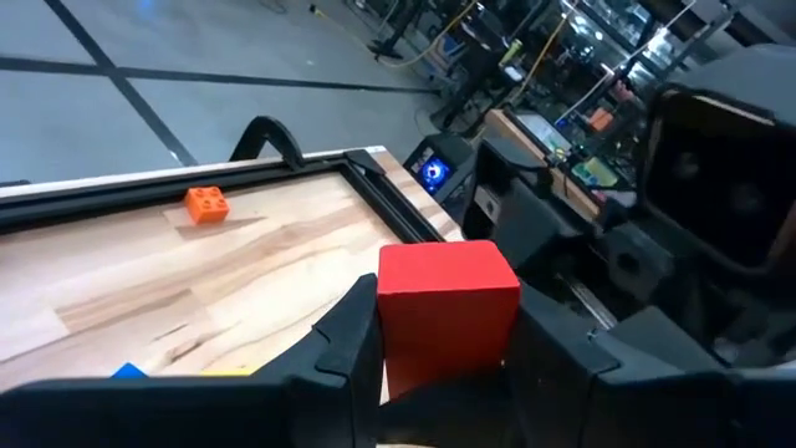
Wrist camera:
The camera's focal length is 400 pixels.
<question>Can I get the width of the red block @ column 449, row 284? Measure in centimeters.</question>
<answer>I'd estimate 2.9 cm.</answer>
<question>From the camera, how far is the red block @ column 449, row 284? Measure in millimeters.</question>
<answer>It's 85 mm away.</answer>
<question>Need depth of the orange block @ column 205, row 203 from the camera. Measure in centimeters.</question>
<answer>Roughly 41.2 cm from the viewpoint.</answer>
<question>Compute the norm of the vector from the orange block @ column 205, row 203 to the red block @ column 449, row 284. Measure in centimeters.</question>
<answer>I'd say 39.2 cm.</answer>
